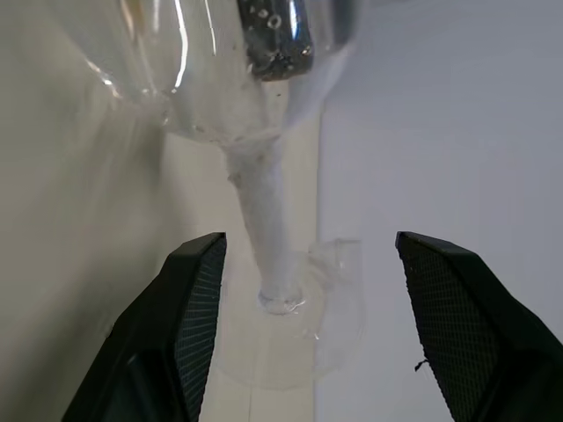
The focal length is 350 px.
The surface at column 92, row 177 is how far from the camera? 97 mm
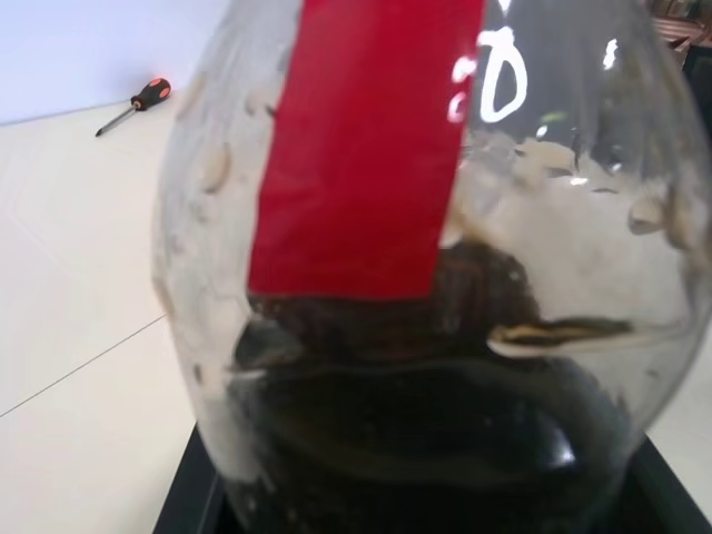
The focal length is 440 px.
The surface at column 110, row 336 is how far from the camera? 248 mm
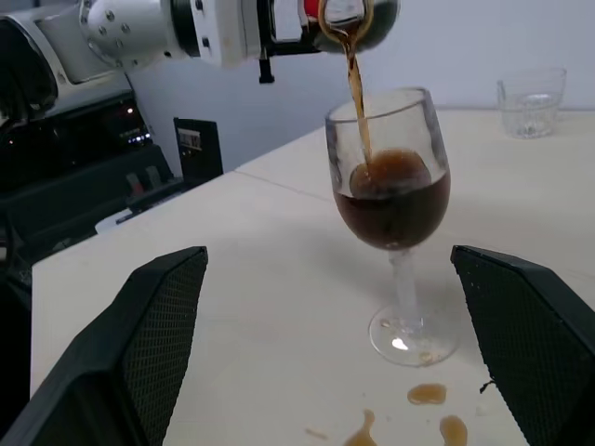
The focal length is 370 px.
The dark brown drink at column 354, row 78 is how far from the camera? 213 mm
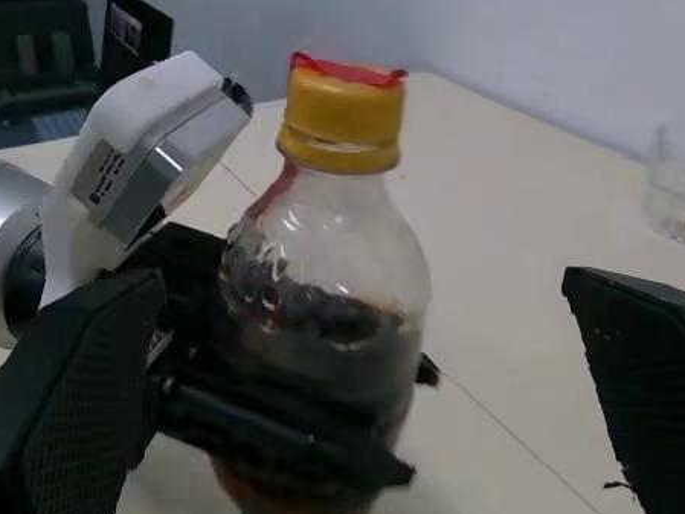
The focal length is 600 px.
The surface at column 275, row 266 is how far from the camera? 149 mm
